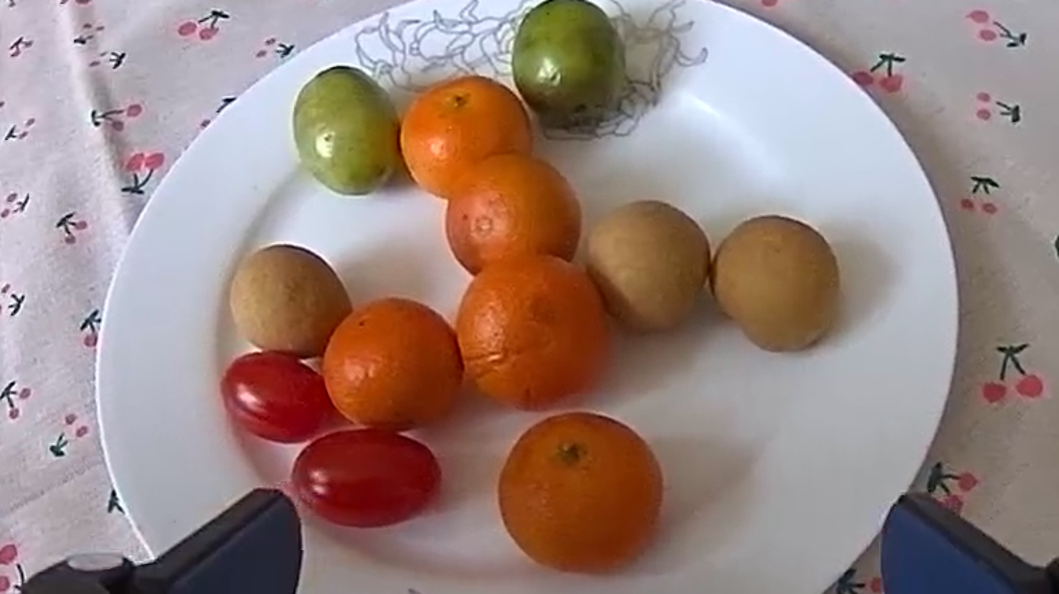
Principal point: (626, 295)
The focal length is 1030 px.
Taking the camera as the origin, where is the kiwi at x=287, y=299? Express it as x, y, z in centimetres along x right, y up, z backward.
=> (-6.8, -0.8, -22.3)
